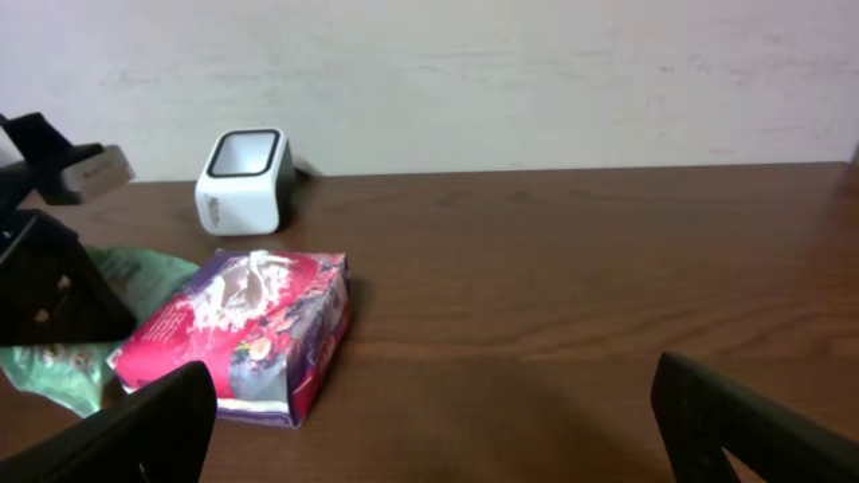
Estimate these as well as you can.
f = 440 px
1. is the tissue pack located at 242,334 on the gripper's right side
no
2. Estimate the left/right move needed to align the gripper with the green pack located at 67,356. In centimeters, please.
23cm to the left or so.
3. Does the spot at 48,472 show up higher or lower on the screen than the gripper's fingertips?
The spot at 48,472 is lower in the frame.
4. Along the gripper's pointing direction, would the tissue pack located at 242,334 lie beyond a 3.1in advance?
yes
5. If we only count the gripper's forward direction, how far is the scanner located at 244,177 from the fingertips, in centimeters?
Approx. 37cm.
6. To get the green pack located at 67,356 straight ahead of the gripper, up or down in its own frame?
In the end effector's frame, the vertical direction toward the green pack located at 67,356 is down.
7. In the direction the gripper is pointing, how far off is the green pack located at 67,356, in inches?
Around 6in to go.
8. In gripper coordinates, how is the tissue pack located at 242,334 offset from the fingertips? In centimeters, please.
You'd move 11cm to the left, 9cm down and 15cm forward.
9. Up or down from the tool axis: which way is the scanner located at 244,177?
For pointing at the scanner located at 244,177, the required vertical shift in the tool frame is down.
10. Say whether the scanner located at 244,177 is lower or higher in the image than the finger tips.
The scanner located at 244,177 is higher in the image.
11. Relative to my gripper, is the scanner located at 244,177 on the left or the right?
The answer is left.
